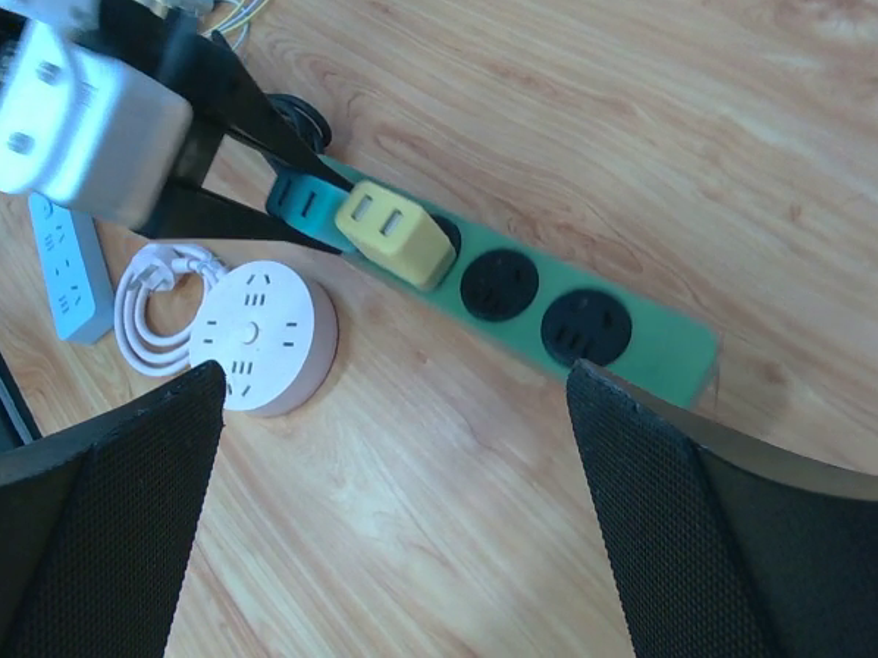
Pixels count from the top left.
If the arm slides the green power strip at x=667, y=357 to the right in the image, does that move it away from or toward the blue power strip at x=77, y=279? away from
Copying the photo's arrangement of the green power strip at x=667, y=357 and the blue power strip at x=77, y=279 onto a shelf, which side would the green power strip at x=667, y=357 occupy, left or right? right
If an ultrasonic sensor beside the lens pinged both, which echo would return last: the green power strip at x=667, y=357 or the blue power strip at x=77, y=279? the blue power strip
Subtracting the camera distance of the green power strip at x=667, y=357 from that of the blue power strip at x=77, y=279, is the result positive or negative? positive
